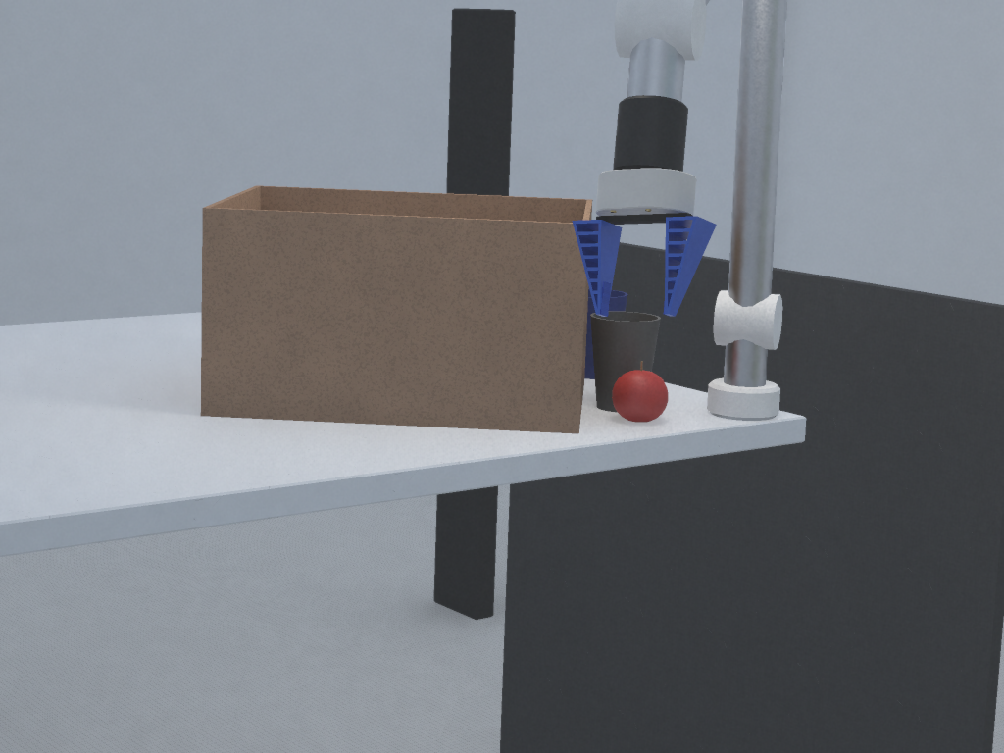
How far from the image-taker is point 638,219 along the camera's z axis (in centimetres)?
163.0

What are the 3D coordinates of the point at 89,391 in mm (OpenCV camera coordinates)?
(-459, 17, 2159)

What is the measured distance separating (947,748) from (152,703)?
1.826 m

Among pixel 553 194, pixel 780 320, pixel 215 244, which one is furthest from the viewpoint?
pixel 553 194

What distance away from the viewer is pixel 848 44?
600.1cm

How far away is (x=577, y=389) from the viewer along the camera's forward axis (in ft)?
6.627

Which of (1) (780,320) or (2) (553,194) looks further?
(2) (553,194)

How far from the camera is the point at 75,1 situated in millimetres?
5167

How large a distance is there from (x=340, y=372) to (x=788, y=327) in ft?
2.785

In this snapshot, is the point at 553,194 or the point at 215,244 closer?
the point at 215,244

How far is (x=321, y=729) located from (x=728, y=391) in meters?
1.805

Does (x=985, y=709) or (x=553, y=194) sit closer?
(x=985, y=709)

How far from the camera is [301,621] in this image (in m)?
4.369

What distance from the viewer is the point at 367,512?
17.607ft

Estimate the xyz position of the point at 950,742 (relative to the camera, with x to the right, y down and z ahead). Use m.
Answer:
(0.577, 0.471, 2.495)

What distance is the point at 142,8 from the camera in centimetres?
525.6

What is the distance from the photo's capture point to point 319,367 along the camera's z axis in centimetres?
203.2

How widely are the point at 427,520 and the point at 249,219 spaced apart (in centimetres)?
334.3

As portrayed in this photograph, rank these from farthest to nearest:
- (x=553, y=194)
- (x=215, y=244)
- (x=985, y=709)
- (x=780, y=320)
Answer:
(x=553, y=194)
(x=985, y=709)
(x=780, y=320)
(x=215, y=244)

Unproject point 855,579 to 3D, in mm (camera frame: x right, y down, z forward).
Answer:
(474, 273, 2603)

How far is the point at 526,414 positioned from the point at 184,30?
355.5 centimetres

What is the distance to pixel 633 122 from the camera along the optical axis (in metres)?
1.617

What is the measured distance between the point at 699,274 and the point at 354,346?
0.894 m
